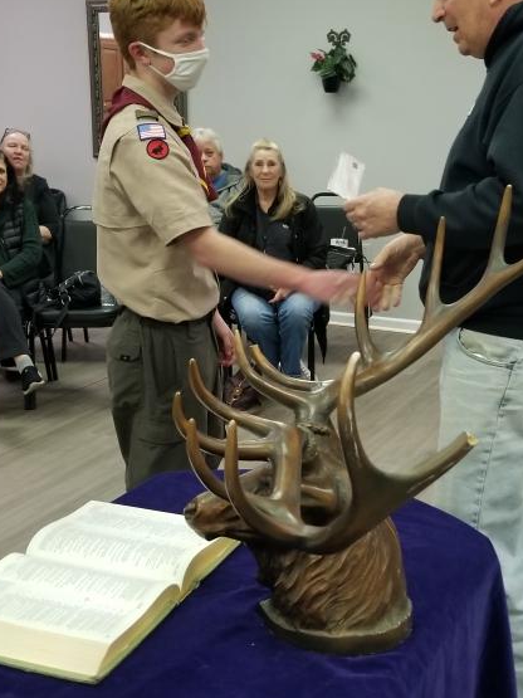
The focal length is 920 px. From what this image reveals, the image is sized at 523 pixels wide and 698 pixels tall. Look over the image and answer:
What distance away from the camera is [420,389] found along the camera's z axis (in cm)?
474

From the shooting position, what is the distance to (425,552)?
4.20 ft

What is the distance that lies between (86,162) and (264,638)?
6.13m

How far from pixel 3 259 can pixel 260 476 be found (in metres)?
3.89

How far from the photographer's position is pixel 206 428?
81.3 inches

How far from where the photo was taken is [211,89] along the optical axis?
6216mm

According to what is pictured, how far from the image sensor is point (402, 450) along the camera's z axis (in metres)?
3.84

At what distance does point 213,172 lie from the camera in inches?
211

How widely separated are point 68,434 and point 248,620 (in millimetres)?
3155

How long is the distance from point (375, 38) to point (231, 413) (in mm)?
4984

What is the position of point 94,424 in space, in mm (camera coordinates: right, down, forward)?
(-756, 336, 4295)

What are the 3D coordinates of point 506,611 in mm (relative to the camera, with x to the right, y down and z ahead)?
(344, 366, 1309)

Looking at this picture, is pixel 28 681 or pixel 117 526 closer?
pixel 28 681

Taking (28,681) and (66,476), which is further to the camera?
(66,476)

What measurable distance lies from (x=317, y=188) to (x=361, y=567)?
5.17 meters

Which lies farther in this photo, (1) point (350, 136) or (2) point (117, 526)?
(1) point (350, 136)

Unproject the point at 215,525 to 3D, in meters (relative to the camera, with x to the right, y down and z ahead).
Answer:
(-0.05, 0.20, 1.07)

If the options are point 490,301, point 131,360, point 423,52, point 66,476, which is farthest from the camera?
point 423,52

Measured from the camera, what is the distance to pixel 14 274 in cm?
468

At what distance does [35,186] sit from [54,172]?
744 millimetres

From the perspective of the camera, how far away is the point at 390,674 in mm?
1016

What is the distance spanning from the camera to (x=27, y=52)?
6.87 m

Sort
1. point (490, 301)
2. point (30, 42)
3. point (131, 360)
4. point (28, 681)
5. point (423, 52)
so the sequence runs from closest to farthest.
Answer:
point (28, 681)
point (490, 301)
point (131, 360)
point (423, 52)
point (30, 42)
